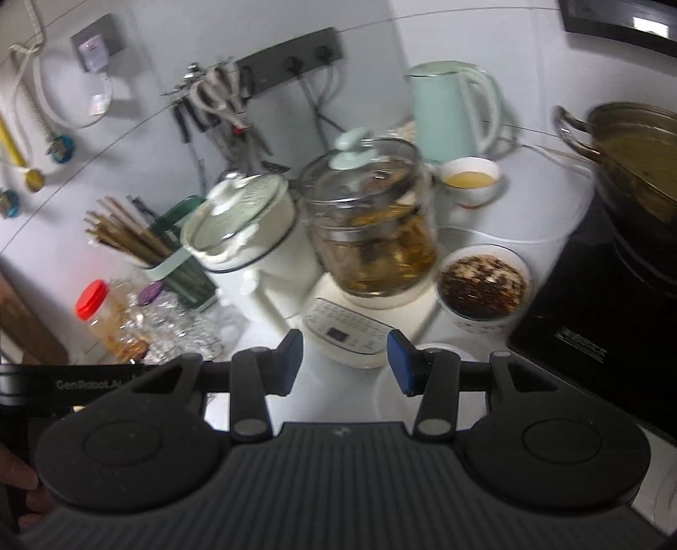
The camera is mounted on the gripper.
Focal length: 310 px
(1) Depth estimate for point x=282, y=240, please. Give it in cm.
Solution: 41.1 centimetres.
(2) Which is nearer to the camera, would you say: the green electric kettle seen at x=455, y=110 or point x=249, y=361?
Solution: Point x=249, y=361.
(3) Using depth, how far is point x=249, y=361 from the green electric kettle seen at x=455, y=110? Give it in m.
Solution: 0.586 metres.
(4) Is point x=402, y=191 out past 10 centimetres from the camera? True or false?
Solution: True.
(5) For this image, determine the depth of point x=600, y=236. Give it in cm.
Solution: 37.2 centimetres.
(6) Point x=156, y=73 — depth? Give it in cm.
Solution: 42.3 centimetres.
